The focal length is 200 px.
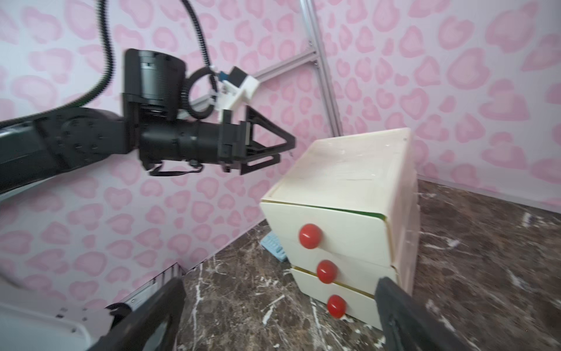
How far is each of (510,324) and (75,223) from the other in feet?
2.914

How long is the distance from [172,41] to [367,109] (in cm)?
60.0

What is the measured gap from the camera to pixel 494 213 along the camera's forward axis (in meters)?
0.390

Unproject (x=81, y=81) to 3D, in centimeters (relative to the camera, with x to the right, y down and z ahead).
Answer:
(-46.5, -20.7, 46.2)

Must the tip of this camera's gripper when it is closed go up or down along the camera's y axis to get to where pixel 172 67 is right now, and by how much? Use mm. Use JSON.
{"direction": "up", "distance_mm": 177}

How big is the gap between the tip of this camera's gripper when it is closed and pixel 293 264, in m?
0.288

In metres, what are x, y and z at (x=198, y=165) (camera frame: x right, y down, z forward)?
(-0.113, -0.014, 0.280)

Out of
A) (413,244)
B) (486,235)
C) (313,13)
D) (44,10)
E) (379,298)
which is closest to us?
(379,298)

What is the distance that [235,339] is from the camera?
0.381 m

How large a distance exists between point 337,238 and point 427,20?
48.0cm

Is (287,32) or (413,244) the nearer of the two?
(413,244)

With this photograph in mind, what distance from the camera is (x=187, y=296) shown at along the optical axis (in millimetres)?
516

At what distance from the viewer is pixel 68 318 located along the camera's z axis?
28.1cm

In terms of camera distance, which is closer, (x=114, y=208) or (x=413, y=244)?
(x=413, y=244)

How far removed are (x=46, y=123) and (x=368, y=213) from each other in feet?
1.149

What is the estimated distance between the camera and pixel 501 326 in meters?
0.261

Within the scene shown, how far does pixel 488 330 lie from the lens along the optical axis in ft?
0.863

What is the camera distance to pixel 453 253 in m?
0.358

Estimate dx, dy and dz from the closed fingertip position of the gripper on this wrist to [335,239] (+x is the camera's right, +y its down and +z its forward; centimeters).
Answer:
(7.5, 2.7, 16.3)

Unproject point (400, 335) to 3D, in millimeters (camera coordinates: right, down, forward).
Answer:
(50, 60, 80)

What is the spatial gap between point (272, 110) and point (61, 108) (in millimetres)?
542

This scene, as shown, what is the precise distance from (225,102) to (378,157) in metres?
0.240

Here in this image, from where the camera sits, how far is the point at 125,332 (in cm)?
6.3

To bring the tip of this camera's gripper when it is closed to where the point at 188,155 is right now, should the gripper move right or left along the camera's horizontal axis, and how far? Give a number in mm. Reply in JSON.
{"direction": "left", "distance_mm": 122}

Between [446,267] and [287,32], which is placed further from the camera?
[287,32]

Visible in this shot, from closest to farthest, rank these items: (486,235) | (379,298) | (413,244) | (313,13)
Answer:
(379,298), (413,244), (486,235), (313,13)

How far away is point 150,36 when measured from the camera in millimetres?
501
